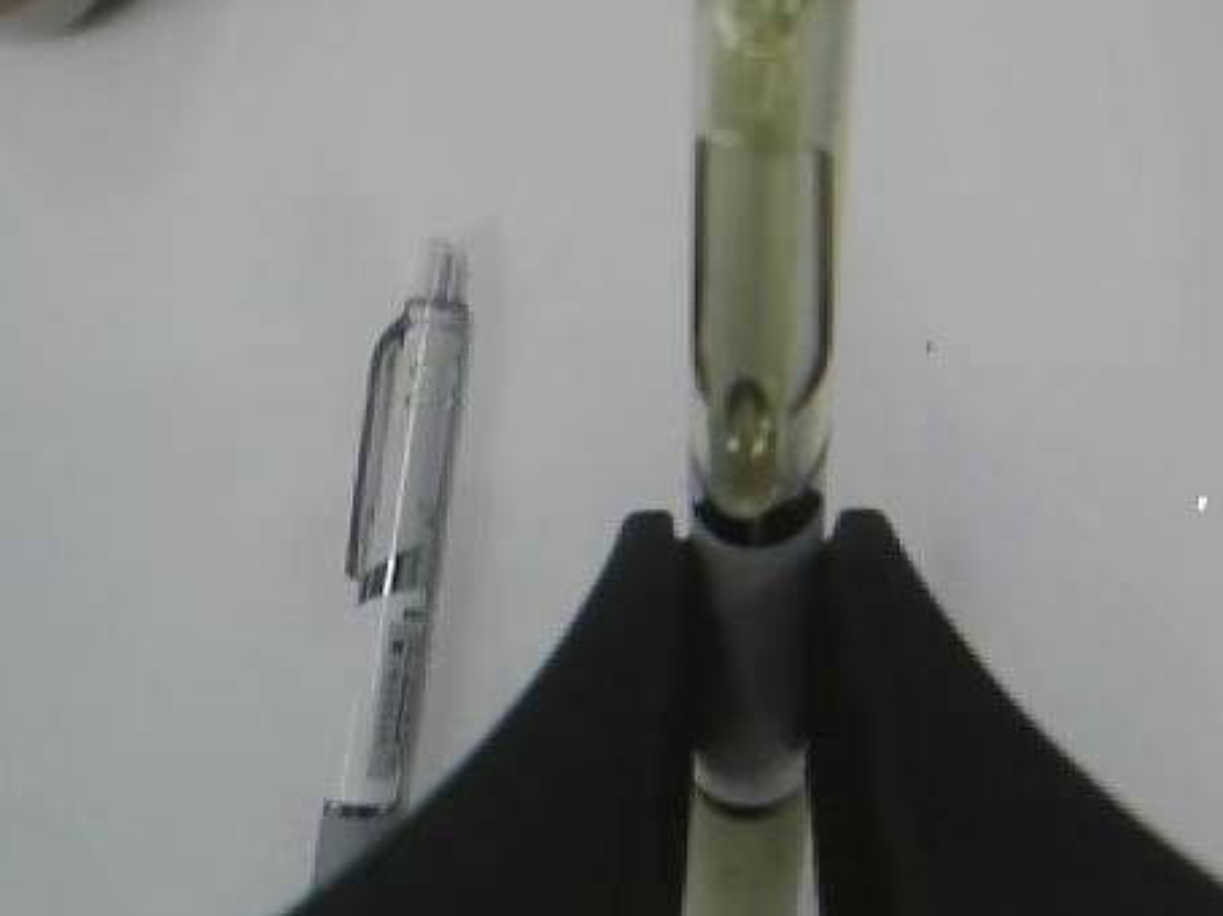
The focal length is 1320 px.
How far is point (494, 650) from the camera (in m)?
0.232
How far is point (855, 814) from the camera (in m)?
0.084
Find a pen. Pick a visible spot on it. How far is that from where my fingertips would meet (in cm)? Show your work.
Where the fingertips would meet: at (746, 550), depth ~ 12.1 cm
Pen: at (416, 378), depth ~ 23.3 cm
Ahead = object depth - fingertip depth = 23.3 - 12.1 = 11.2 cm
Right of the fingertips ~ -5.9 cm
Down from the fingertips ~ -0.7 cm
Distance = sqrt(ahead**2 + right**2 + down**2) = sqrt(11.2**2 + (-5.9)**2 + (-0.7)**2) = 12.7 cm
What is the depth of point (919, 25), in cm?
25.1
